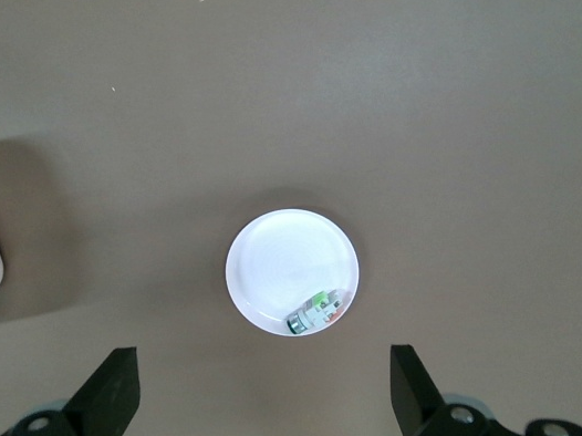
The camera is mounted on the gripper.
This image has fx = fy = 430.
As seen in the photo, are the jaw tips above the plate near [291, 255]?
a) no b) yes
a)
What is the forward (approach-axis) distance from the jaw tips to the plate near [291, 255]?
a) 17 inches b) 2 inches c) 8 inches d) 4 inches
a)
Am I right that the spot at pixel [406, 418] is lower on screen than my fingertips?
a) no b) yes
b)
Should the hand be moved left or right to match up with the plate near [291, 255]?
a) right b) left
a)
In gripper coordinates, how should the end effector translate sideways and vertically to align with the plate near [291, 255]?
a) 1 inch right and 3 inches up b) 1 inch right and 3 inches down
b)
